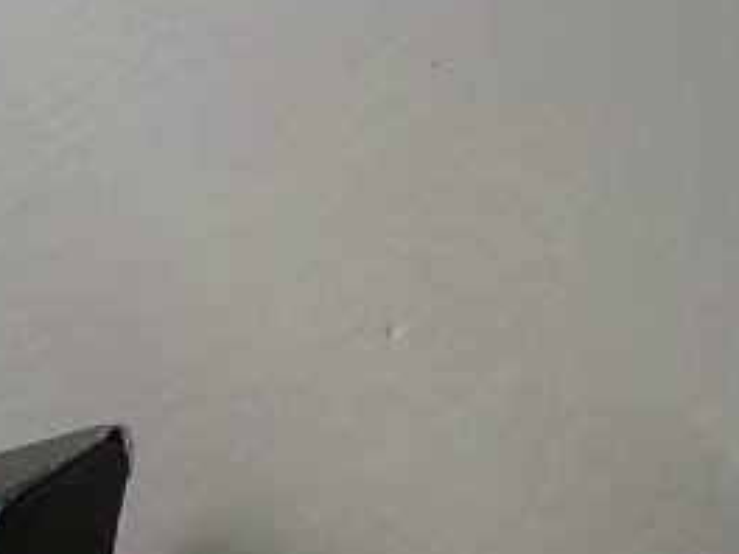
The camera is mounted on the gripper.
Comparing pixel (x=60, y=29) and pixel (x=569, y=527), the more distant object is pixel (x=60, y=29).
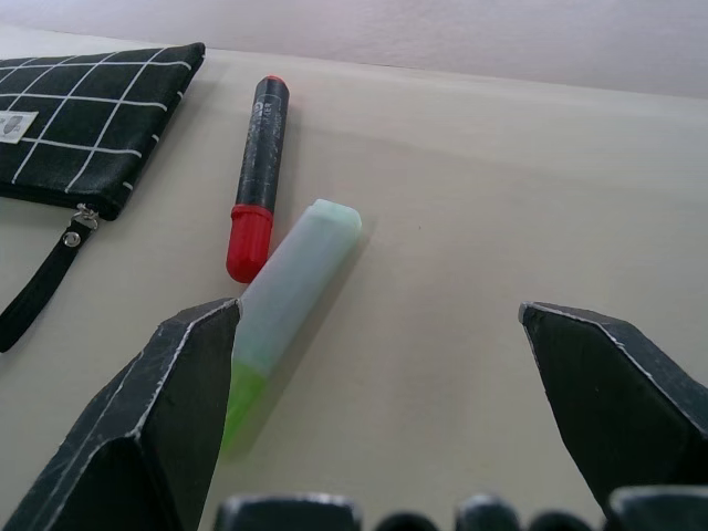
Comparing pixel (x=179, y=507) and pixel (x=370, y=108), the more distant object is pixel (x=370, y=108).
